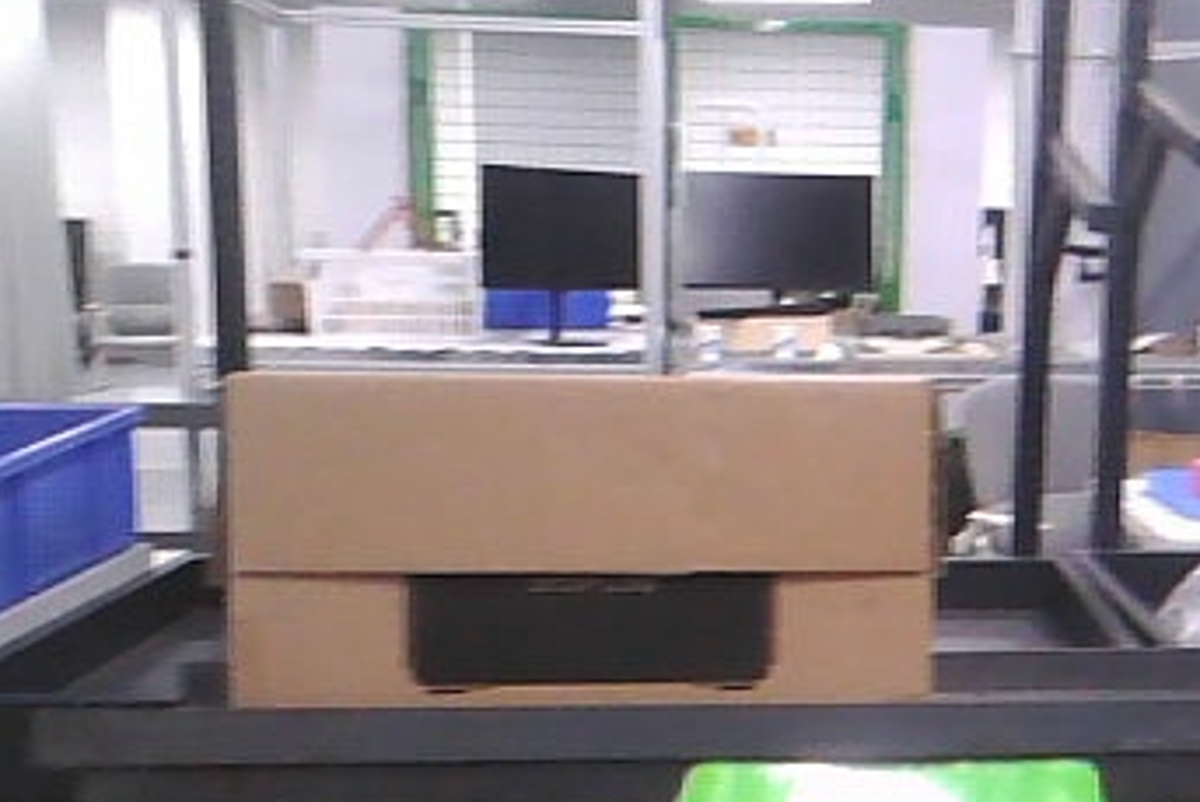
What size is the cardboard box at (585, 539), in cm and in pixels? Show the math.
Actual size: about 42.8 cm
Edge pixels: (232, 539), (935, 539)
Size in the image = 935 - 232 = 703 px
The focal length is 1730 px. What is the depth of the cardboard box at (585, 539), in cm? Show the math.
Distance = focal length * actual size / size in the image = 1730 * 42.8 / 703 = 105.3 cm
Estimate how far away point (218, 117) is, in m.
1.886
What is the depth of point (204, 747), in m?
1.054
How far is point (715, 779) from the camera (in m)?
0.122
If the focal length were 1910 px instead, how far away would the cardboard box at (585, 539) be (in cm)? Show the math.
Distance = focal length * actual size / size in the image = 1910 * 42.8 / 703 = 116.3 cm
